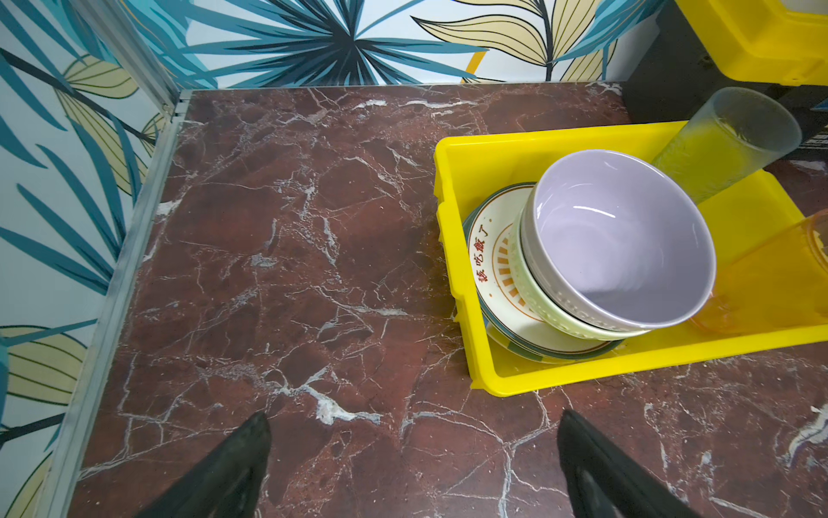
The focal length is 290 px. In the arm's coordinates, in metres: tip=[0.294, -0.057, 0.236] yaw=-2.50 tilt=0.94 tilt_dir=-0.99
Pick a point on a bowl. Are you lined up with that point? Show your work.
Bowl: pixel (616, 241)
Spot straight below the gripper: (393, 419)
Gap right in the image ~ 0.222 m
Gap up in the image ~ 0.149 m
Image right, in the arm's axes = (cos(yaw), sin(yaw)) = (cos(-2.50), sin(-2.50)) = (-0.801, -0.598)
Image up, in the arm's axes = (-sin(yaw), cos(yaw)) = (0.598, -0.801)
Move = gap right * image right + gap up * image up = 0.222 * (-0.801, -0.598) + 0.149 * (0.598, -0.801) = (-0.089, -0.252) m
Target = tip + move = (0.294, -0.057) + (-0.089, -0.252) = (0.205, -0.309) m
Distance to move = sqrt((-0.089)**2 + (-0.252)**2) = 0.267 m
Lined up (within 0.02 m)? 0.267 >= 0.02, so no
